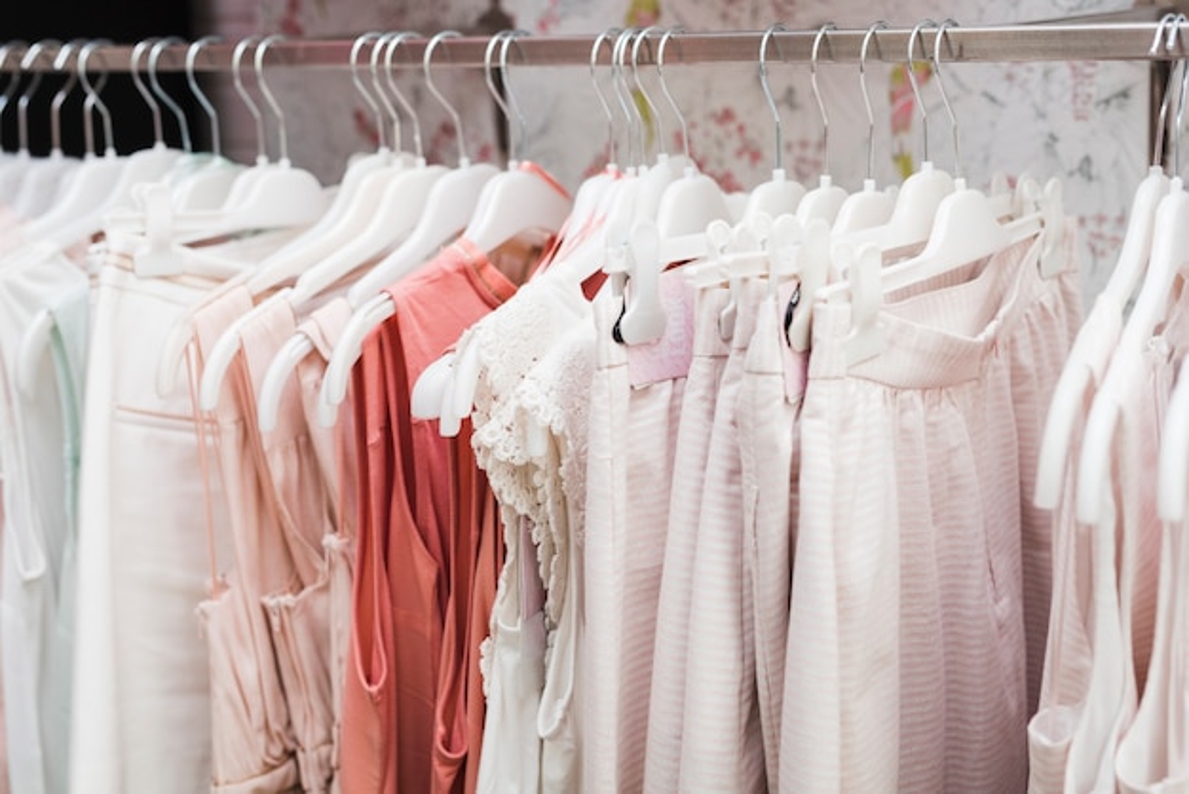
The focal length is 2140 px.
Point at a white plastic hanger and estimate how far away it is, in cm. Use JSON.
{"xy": [1108, 301], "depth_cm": 106.5}
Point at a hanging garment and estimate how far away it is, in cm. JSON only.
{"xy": [1070, 595], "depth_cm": 105.7}
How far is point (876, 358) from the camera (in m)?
1.140
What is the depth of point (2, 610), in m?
1.524
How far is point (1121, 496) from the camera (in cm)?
104.5
